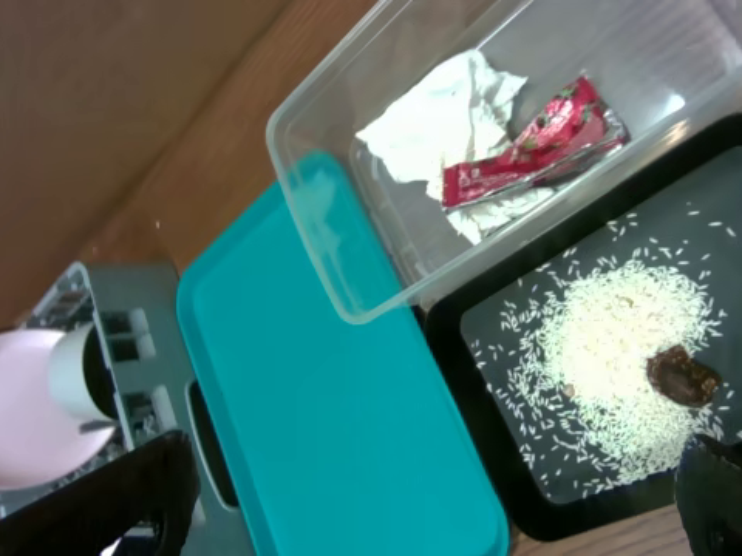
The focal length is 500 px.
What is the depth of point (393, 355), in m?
0.454
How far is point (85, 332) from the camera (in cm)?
52.4
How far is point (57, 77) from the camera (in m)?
0.494
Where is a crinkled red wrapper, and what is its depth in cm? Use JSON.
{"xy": [578, 130], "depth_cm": 34.8}
